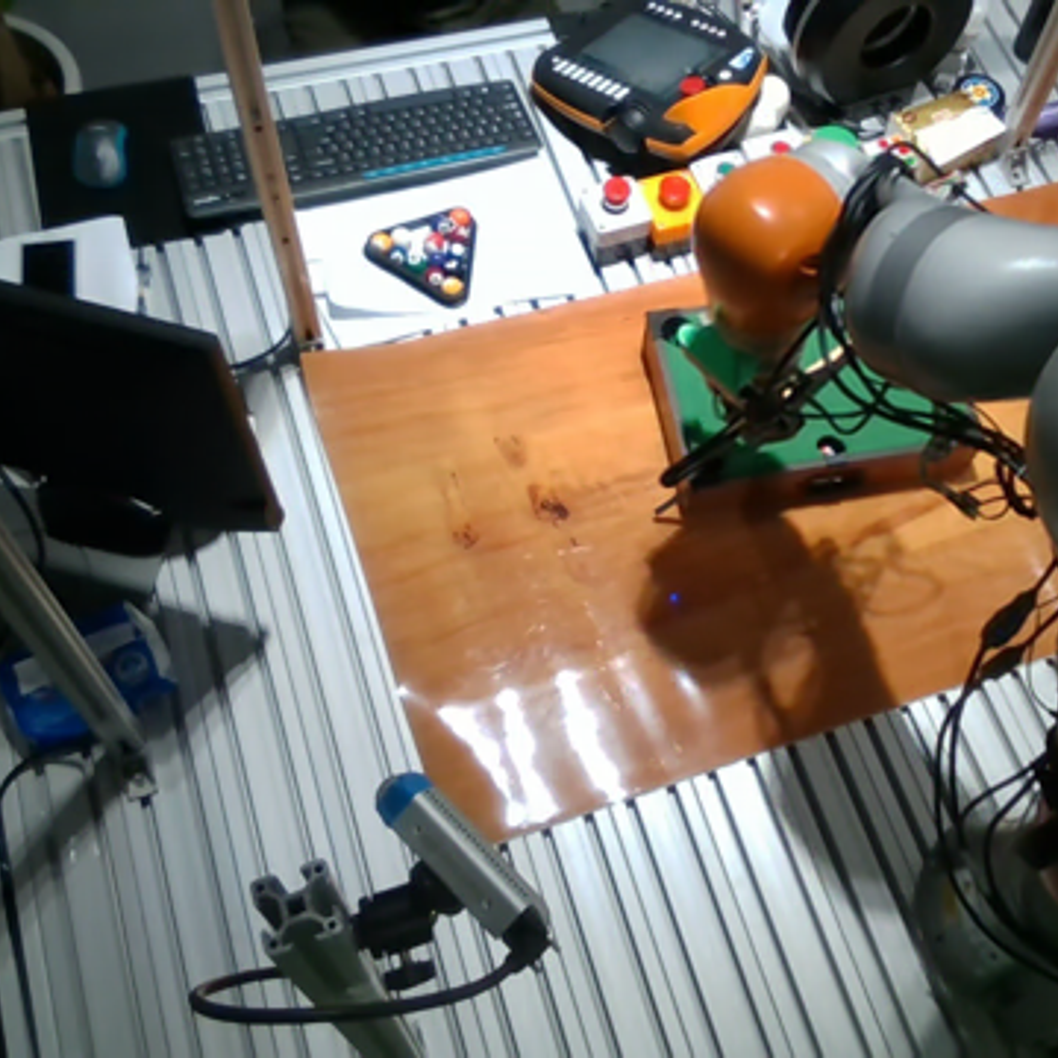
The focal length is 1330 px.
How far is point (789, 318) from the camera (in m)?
1.093
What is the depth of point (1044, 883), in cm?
97.8
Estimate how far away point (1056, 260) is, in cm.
86.8
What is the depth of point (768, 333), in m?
1.130
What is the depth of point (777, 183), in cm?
102.9
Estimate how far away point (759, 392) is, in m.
1.283
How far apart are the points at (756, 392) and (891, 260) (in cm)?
37.3
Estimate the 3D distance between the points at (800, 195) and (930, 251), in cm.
16.6
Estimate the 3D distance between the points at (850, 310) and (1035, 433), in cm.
21.5
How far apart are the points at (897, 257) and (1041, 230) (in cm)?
9.6
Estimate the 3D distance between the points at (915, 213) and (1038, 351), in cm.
13.8
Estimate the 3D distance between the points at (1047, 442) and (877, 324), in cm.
19.8
